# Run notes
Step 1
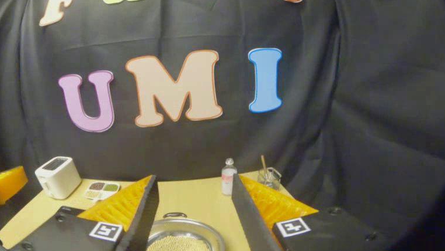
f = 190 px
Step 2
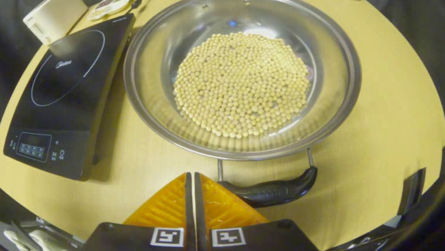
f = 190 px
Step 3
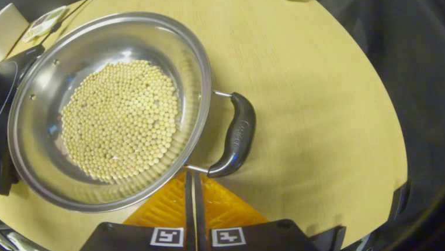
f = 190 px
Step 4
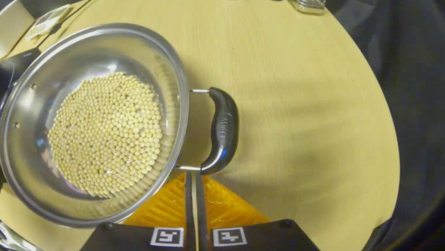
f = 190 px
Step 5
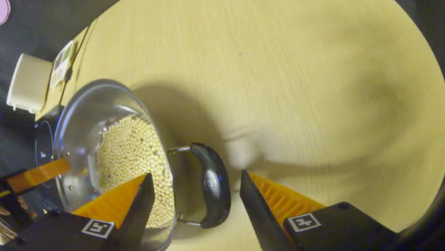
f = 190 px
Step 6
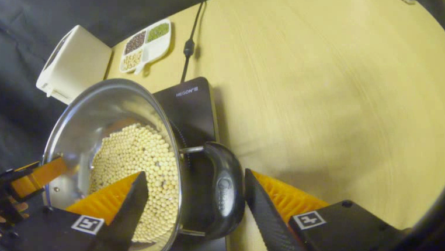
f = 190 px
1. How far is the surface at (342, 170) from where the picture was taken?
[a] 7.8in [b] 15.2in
[a]
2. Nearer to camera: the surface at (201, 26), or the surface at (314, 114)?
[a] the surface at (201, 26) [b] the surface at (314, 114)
[b]
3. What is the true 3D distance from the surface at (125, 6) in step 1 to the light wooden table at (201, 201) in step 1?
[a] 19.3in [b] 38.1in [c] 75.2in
[b]
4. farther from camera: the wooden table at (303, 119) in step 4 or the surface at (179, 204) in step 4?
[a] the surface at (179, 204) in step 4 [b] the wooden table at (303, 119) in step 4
[b]
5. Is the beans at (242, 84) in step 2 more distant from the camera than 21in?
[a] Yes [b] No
[b]
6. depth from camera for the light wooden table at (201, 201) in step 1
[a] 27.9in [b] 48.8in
[a]
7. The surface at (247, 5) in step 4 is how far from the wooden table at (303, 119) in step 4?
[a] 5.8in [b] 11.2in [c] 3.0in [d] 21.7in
[b]
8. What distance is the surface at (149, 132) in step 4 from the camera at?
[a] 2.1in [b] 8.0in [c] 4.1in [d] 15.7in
[b]
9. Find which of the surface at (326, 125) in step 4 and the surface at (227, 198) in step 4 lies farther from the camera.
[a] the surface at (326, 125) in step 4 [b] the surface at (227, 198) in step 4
[a]
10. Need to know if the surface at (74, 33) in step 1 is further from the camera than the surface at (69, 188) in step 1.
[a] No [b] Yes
[a]
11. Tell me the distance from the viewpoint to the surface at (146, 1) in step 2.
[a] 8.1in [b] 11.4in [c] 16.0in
[c]
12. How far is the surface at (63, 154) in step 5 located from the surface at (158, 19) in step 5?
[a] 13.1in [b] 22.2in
[a]
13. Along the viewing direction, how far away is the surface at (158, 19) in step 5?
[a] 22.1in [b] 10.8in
[b]
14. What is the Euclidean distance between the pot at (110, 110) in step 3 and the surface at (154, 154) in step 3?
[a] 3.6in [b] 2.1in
[a]
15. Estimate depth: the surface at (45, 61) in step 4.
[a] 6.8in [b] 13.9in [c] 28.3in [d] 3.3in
[a]
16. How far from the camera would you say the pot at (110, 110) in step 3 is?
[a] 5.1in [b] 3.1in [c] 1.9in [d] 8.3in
[d]
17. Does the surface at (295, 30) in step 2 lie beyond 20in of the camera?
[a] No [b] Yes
[a]
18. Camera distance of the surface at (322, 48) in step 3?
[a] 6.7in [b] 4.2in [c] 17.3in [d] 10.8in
[d]
